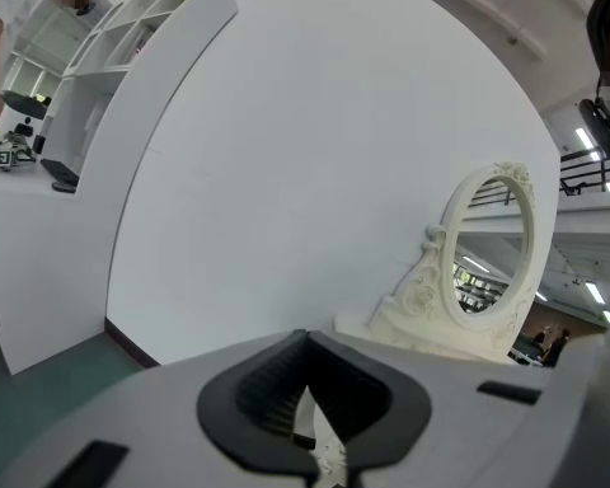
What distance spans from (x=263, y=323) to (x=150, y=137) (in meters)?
0.921

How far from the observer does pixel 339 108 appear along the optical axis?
593 millimetres

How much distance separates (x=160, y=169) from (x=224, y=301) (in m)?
0.598

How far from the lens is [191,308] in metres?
0.679

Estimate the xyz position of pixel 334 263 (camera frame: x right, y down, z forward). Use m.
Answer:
(0.102, 0.068, 0.644)

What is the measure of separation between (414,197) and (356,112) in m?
0.373

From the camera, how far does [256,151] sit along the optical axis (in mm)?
624

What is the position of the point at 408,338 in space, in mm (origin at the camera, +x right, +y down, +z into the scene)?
(300, 278, 485)

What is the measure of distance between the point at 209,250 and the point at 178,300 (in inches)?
10.27

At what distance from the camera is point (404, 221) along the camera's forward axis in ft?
2.039

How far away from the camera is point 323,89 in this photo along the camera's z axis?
1.925 ft

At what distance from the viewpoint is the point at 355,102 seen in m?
0.587

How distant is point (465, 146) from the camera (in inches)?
22.71

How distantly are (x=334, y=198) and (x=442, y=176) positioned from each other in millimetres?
427

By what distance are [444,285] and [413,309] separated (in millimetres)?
140

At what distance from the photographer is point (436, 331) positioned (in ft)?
1.842

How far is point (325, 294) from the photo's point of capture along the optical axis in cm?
65.3

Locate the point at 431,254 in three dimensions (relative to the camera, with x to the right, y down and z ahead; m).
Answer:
(0.440, 0.040, 0.594)
